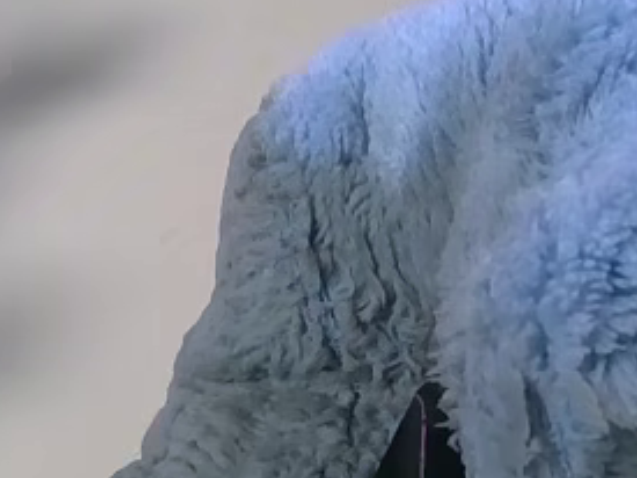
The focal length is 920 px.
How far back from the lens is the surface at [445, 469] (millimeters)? I'd say 93 mm.
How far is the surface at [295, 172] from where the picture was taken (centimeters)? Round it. Somewhere near 14 cm.
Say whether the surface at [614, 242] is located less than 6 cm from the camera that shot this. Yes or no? no
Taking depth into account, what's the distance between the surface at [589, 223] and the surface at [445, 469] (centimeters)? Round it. Around 3 cm, point to point.
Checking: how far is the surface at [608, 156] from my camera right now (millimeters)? Its depth is about 98 mm.
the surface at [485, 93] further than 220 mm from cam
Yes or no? no
